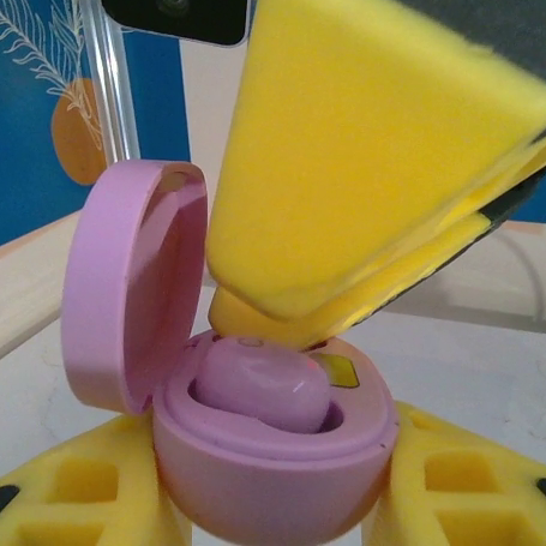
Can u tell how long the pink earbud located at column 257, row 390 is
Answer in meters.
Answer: 0.020 meters.
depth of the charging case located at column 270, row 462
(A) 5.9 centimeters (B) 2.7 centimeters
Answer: A
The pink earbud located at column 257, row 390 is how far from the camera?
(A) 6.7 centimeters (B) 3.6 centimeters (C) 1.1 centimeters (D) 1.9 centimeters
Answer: A
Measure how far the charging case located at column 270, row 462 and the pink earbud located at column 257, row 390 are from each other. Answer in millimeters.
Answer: 11 millimeters.
